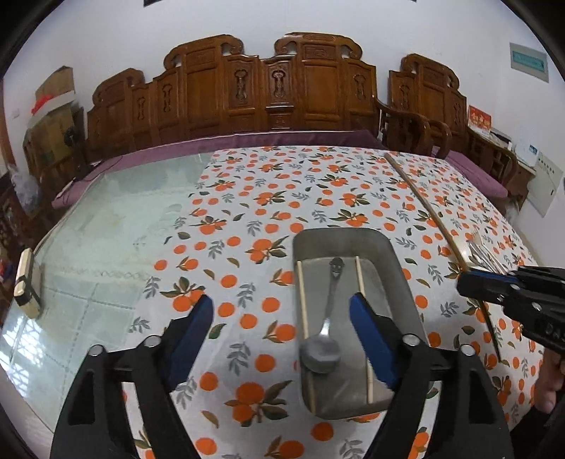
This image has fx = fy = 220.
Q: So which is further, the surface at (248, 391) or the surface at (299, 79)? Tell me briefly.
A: The surface at (299, 79) is the more distant one.
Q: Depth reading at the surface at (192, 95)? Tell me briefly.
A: Close to 102.5 centimetres.
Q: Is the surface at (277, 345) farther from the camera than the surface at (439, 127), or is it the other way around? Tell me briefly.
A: My answer is the surface at (439, 127).
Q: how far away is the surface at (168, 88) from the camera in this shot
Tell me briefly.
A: Depth: 98.4 centimetres.
